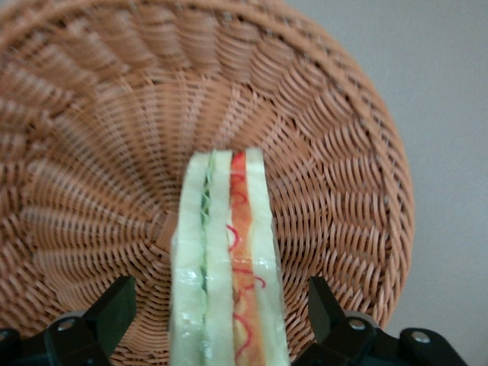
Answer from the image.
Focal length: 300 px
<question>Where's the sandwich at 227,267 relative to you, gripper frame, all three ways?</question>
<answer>Right: 0.3 cm, up: 1.8 cm and back: 2.0 cm.</answer>
